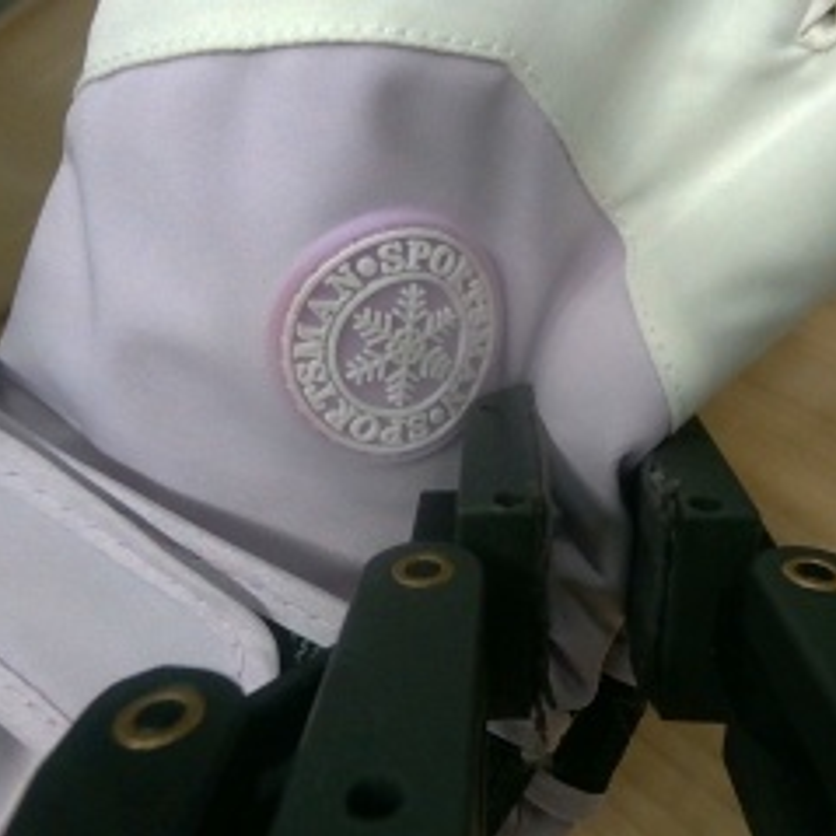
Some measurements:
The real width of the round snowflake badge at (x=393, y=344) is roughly 24 mm.
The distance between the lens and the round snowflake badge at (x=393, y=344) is 90 mm.
